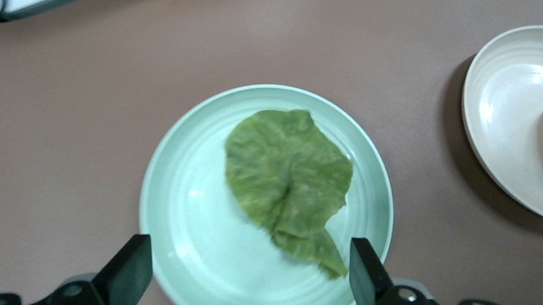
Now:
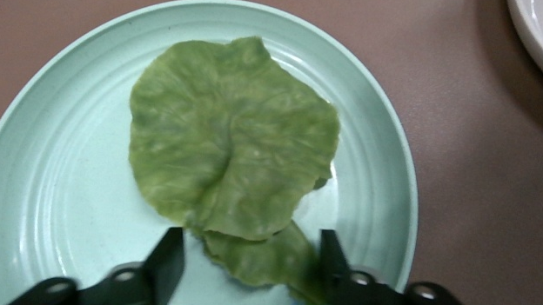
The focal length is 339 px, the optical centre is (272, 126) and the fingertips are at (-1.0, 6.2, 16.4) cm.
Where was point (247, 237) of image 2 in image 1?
[299, 236]
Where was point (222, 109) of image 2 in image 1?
[285, 157]
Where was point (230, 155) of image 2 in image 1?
[289, 186]
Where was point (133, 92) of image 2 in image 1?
[229, 138]
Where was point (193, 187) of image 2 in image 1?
[268, 204]
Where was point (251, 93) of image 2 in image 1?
[304, 150]
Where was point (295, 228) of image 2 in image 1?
[325, 232]
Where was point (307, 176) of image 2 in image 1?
[334, 204]
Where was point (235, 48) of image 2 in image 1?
[293, 116]
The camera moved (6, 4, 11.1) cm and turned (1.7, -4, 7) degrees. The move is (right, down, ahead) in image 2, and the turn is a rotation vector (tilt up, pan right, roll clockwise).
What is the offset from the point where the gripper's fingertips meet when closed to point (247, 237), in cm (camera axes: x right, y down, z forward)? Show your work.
Match in image 1: (299, 236)
Lens distortion: small
Corrected for the turn = (299, 236) rotated by (-1.7, 4, -7) degrees = (337, 243)
Shift in x = 337 - 247 = 90 px
Pixels from centre = 337 - 272 = 65 px
Depth = (focal length * move right - pixels from centre * move ahead) / shift = (339 * 6 - 65 * 11.1) / 90 = (2034 - 721.5) / 90 = 1312.5 / 90 = 14.6 cm
Right of the camera = (x - centre x) * depth / focal length = (247 - 272) * 14.6 / 339 = -1.1 cm
Down from the camera = (y - centre y) * depth / focal length = (237 - 126) * 14.6 / 339 = 4.8 cm
Offset = (right, down, depth) - fingertips = (-1.1, 4.8, 14.6) - (-1.0, 6.2, 16.4) = (-0.1, -1.4, -1.8) cm
Between the fingers? maybe
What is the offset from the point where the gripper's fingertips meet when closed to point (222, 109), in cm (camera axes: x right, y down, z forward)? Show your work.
Match in image 1: (285, 157)
Lens distortion: small
Corrected for the turn = (285, 157) rotated by (-1.7, 4, -7) degrees = (313, 164)
Shift in x = 313 - 222 = 91 px
Pixels from centre = 313 - 272 = 41 px
Depth = (focal length * move right - pixels from centre * move ahead) / shift = (339 * 6 - 41 * 11.1) / 91 = (2034 - 455.1) / 91 = 1578.9 / 91 = 17.4 cm
Right of the camera = (x - centre x) * depth / focal length = (222 - 272) * 17.4 / 339 = -2.6 cm
Down from the camera = (y - centre y) * depth / focal length = (109 - 126) * 17.4 / 339 = -0.9 cm
Offset = (right, down, depth) - fingertips = (-2.6, -0.9, 17.4) - (-1.0, 6.2, 16.4) = (-1.6, -7.1, 1.0) cm
Between the fingers? no
